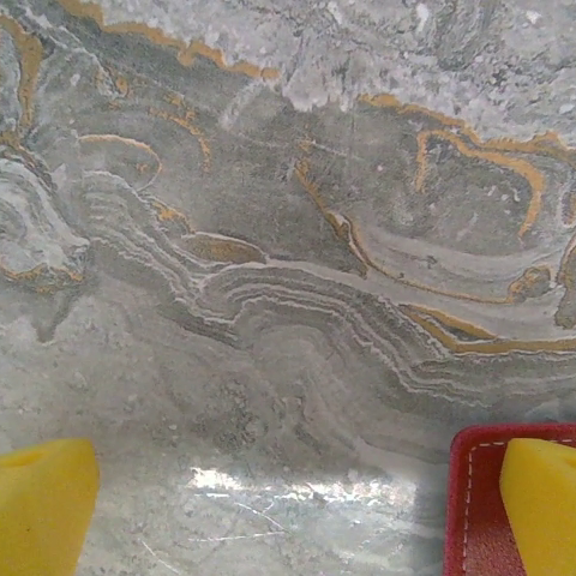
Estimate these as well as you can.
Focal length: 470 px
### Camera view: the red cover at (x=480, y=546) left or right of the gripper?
right

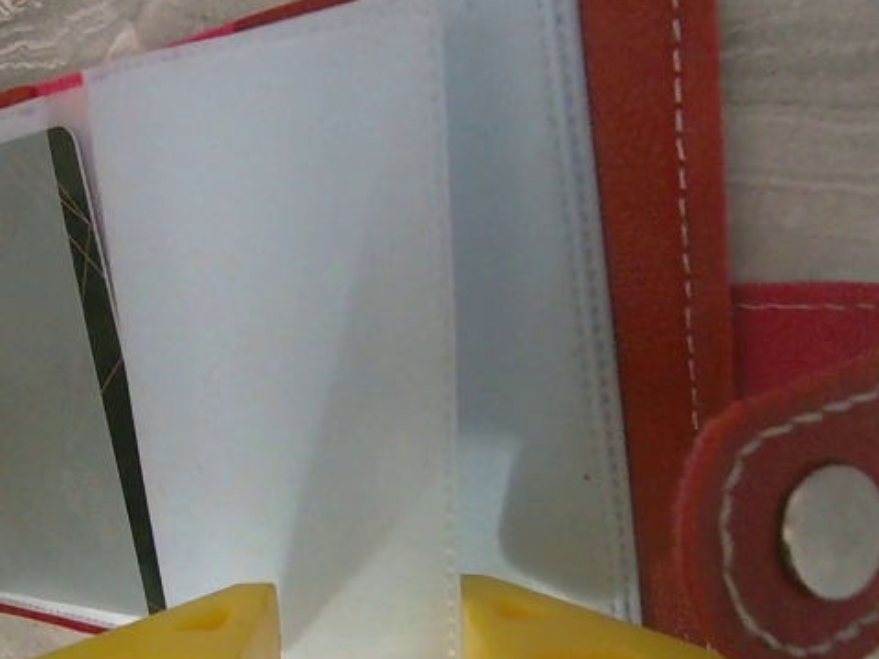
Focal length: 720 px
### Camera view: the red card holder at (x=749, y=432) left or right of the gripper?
right

